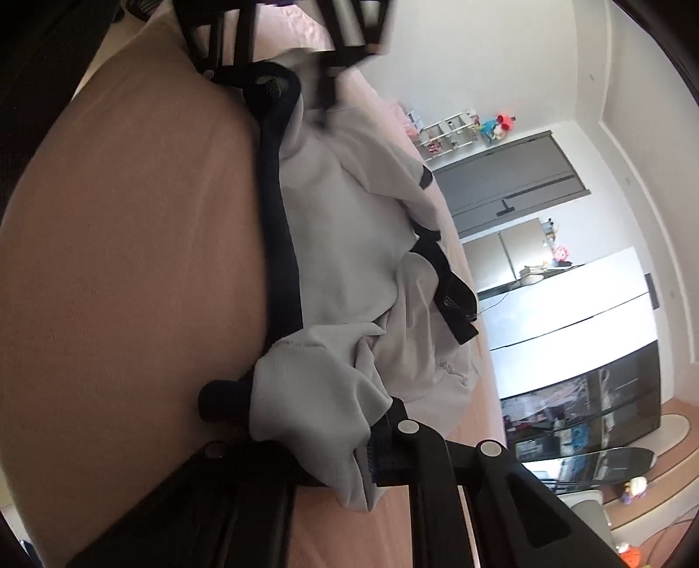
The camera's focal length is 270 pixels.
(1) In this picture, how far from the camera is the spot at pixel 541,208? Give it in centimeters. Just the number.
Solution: 206
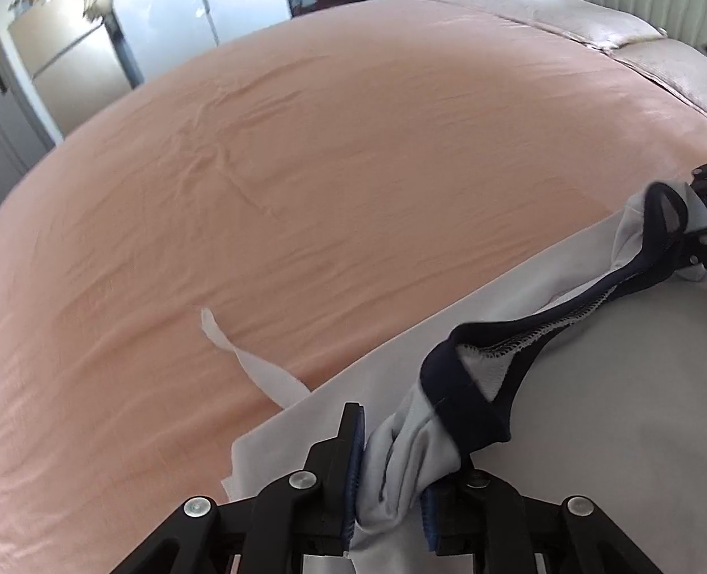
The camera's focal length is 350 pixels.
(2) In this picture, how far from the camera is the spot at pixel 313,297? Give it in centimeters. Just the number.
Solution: 20
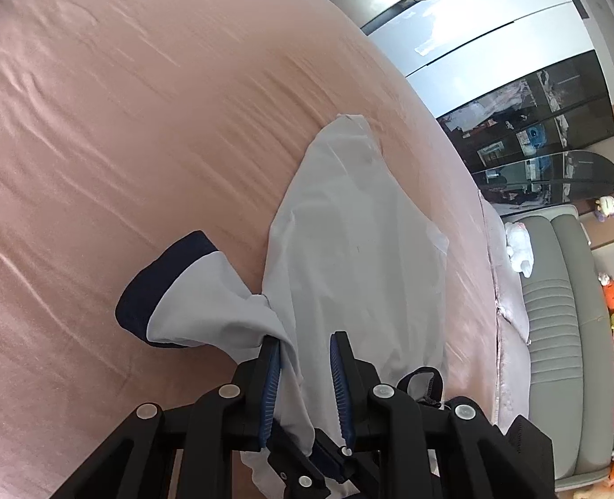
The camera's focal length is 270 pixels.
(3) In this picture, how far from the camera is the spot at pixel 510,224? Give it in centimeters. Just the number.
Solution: 121
